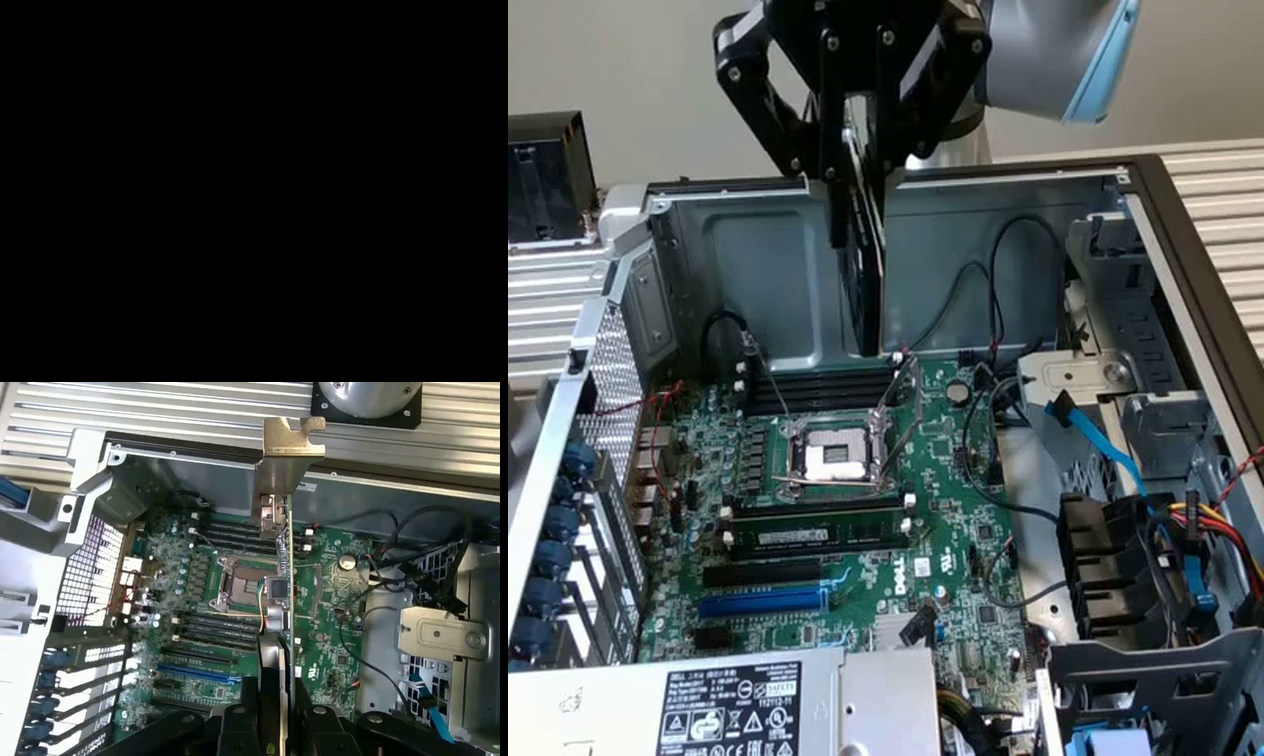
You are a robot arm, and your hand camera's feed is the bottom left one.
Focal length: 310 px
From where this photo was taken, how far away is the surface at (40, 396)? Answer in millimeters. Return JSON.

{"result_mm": 475}

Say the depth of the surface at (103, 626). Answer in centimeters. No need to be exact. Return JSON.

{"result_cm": 35}

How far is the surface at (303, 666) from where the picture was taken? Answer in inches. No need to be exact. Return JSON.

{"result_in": 15}

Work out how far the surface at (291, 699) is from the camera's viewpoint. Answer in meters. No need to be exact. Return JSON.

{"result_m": 0.11}

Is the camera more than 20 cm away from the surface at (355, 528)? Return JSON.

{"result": true}

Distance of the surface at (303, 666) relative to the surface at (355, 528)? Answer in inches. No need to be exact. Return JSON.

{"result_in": 7}

